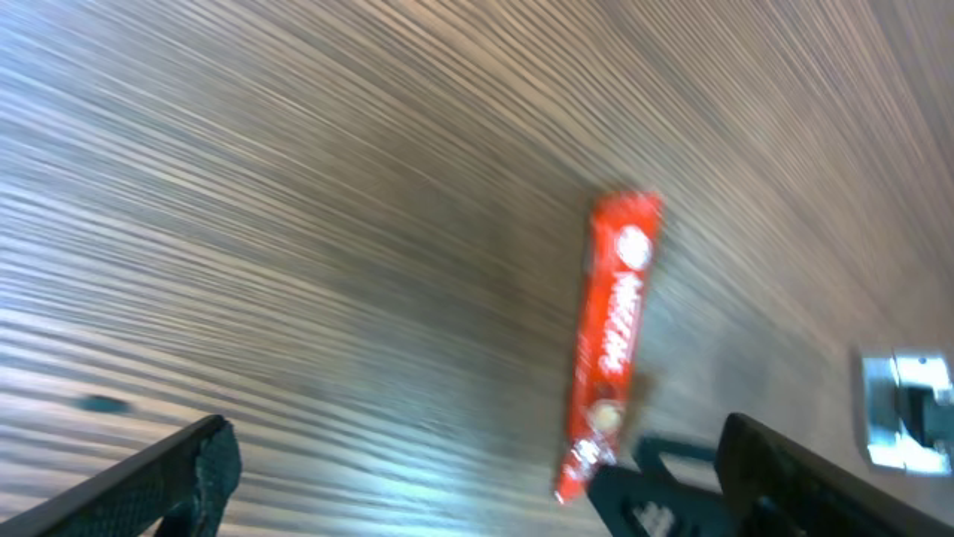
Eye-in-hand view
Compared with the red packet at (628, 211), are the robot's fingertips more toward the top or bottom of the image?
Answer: bottom
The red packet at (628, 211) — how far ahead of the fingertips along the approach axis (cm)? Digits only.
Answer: 11.8
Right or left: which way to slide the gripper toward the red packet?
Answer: right
